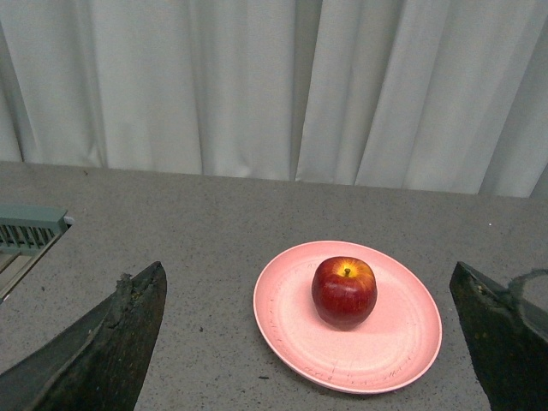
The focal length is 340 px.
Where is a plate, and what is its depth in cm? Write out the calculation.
Location: (402, 343)
Edge pixels: (260, 273), (434, 360)
Apparent span = sqrt((434 - 260)^2 + (360 - 273)^2) = 195 px
Actual span ≈ 22.3 cm
Depth = focal length * actual span / apparent span = 340 * 22.3 / 195 = 38.9 cm
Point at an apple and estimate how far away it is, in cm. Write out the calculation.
Location: (345, 292)
Edge pixels: (344, 256), (344, 327)
Apparent span = 327 - 256 = 71 px
Actual span ≈ 8.3 cm
Depth = focal length * actual span / apparent span = 340 * 8.3 / 71 = 39.7 cm
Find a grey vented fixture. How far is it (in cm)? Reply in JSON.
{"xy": [25, 230], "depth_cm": 60.4}
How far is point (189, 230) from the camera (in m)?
0.572
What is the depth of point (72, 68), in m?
0.643
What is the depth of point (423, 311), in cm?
42.6
